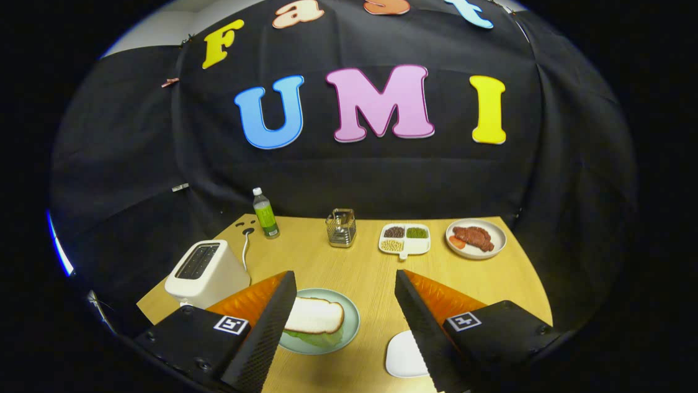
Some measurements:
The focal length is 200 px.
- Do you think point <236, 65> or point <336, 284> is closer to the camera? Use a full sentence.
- Checking point <236, 65> against point <336, 284>, the one with less depth is point <336, 284>.
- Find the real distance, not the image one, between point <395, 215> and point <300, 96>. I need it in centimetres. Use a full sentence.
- The real-world distance between point <395, 215> and point <300, 96> is approximately 62.5 cm.
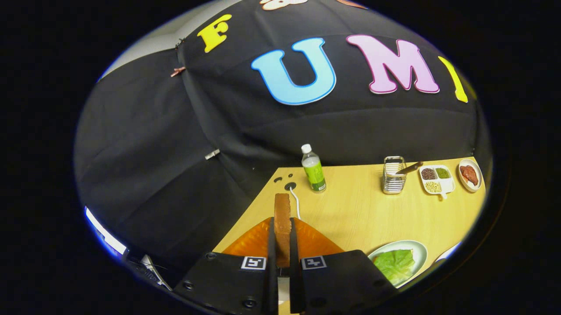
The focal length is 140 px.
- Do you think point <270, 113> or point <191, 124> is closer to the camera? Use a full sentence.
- Checking point <270, 113> against point <191, 124>, the one with less depth is point <270, 113>.
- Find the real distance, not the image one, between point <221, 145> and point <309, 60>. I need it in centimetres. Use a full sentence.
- The real-world distance between point <221, 145> and point <309, 60> is approximately 73.1 cm.
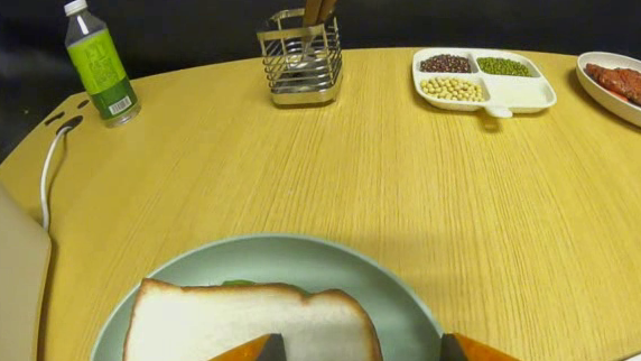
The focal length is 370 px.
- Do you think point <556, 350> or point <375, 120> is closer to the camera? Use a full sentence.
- Checking point <556, 350> against point <375, 120>, the one with less depth is point <556, 350>.
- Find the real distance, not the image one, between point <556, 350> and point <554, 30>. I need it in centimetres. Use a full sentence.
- The real-world distance between point <556, 350> and point <554, 30> is approximately 55.7 cm.
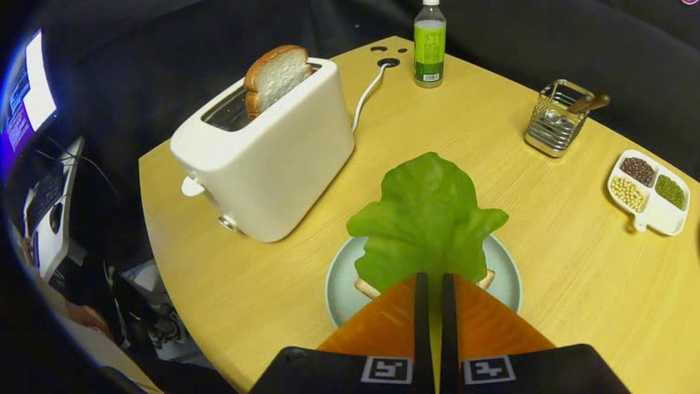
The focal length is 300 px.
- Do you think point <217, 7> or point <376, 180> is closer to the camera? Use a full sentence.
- Checking point <217, 7> against point <376, 180>, the one with less depth is point <376, 180>.
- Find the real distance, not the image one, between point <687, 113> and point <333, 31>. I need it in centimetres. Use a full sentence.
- The real-world distance between point <687, 113> and point <333, 31> is approximately 107.5 cm.
